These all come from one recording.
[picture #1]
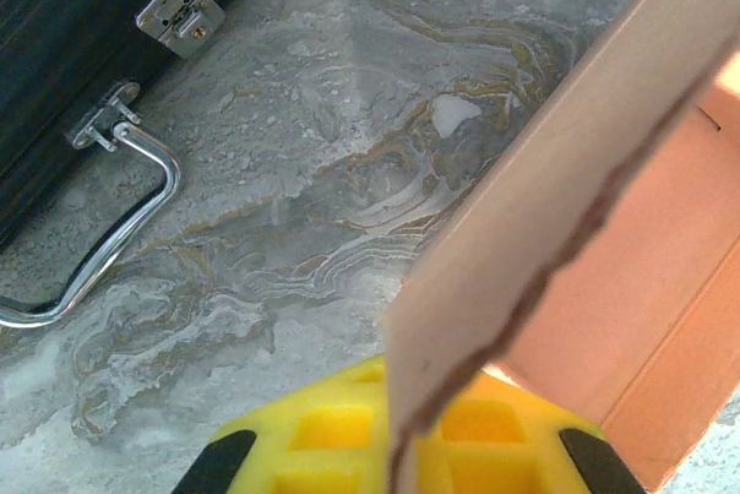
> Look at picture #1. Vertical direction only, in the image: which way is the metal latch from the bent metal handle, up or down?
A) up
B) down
A)
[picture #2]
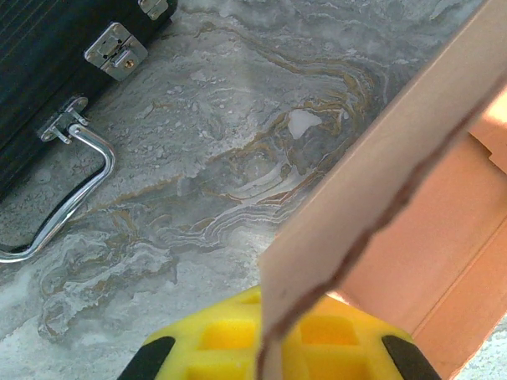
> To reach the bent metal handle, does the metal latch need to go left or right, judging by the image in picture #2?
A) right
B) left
B)
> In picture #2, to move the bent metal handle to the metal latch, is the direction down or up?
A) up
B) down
A)
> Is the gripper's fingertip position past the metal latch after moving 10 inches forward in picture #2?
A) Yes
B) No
A)
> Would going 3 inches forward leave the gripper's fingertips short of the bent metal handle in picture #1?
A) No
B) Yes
B)
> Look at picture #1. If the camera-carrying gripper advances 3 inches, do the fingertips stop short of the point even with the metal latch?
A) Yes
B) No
A)
